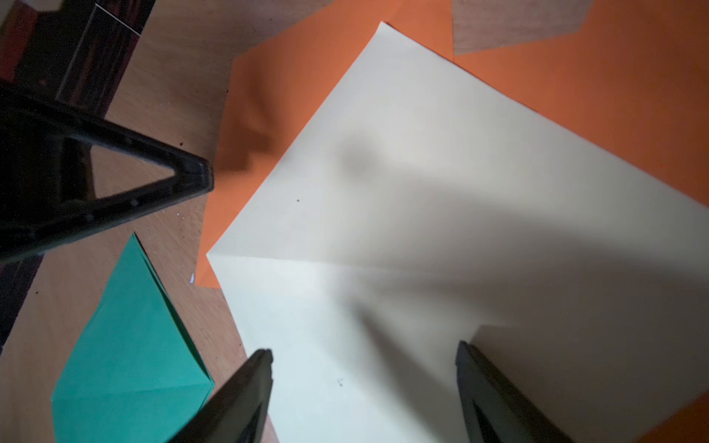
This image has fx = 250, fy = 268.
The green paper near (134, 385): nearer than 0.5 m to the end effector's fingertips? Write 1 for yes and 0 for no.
1
